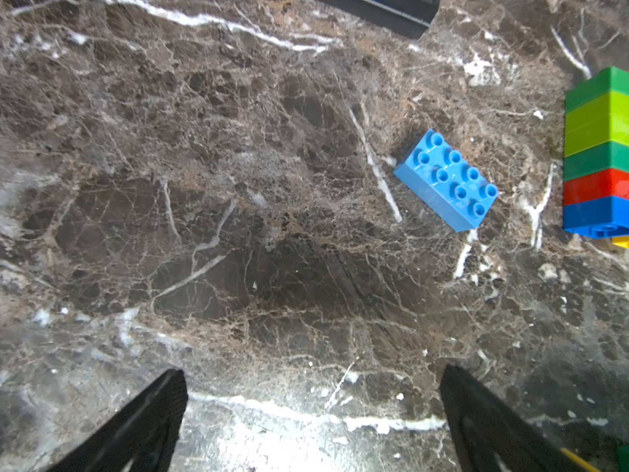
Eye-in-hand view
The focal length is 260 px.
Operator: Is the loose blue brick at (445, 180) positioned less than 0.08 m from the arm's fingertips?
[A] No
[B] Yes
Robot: A
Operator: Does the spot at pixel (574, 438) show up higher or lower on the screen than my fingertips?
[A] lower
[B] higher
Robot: A
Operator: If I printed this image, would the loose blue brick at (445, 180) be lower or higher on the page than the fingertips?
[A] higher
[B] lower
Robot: A
